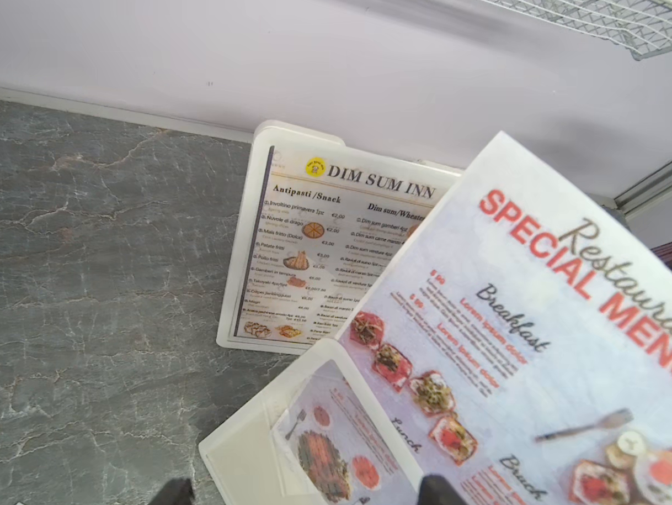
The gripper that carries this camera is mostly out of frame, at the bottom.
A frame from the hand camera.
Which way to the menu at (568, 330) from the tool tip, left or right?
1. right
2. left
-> 1
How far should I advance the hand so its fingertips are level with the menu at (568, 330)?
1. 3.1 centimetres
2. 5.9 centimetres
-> 2
